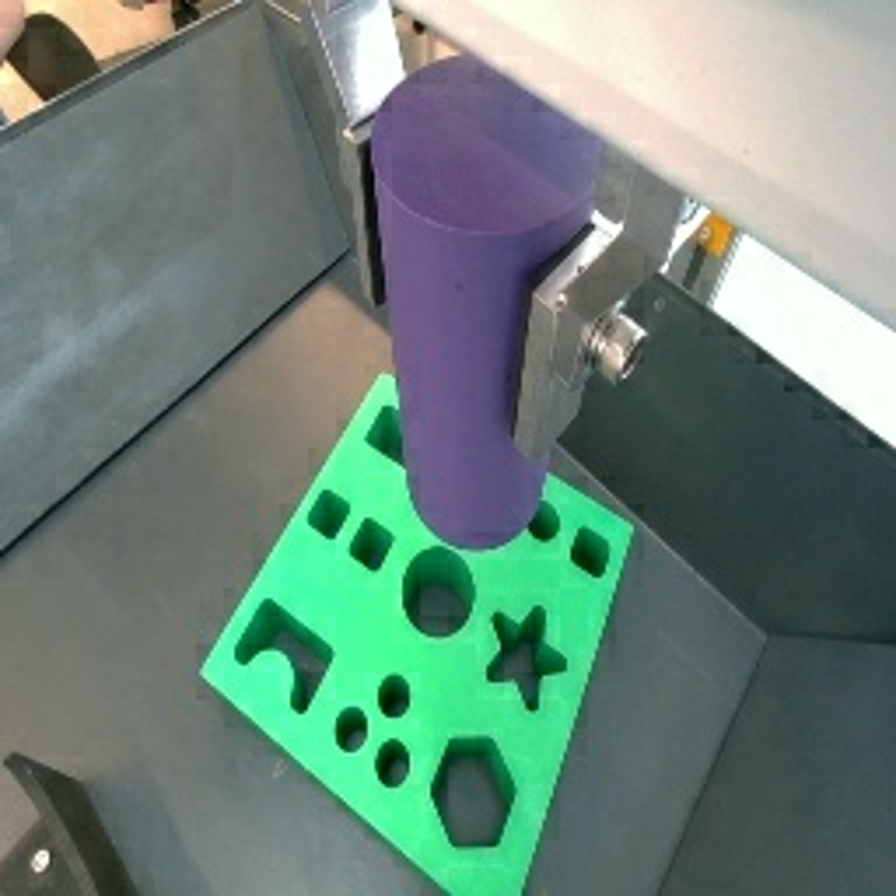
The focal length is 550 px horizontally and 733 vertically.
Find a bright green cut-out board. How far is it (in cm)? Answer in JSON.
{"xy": [323, 656], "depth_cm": 40.3}
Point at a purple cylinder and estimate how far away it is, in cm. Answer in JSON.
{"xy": [481, 183], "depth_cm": 11.6}
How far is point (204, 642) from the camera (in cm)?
42.3
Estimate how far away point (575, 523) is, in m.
0.420
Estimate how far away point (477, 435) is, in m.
0.149
